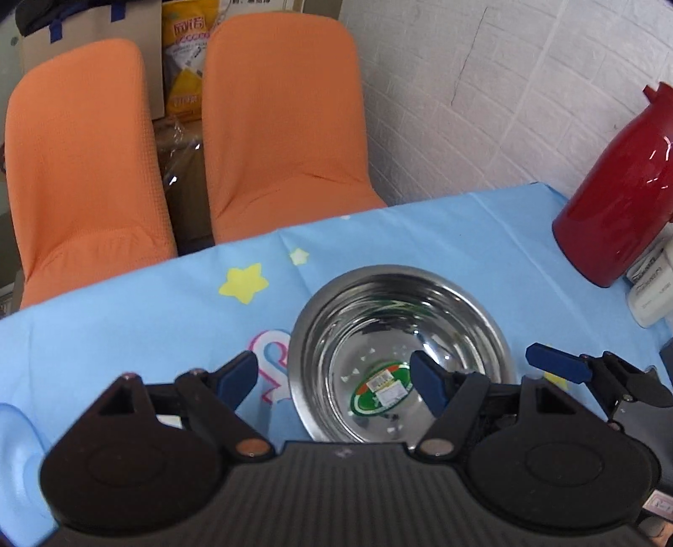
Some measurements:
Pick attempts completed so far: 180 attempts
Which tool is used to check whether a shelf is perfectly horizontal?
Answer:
A spirit level
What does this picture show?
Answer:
A black gripper reaches toward a shiny metal bowl on a table with a light blue cloth, with orange chairs behind it and a red jug-like container to the right.
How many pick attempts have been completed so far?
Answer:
180 attempts
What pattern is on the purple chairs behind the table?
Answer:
The chairs are orange, not purple.
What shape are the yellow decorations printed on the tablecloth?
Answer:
Star-shaped
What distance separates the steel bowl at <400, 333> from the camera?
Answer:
approximately 20.1cm
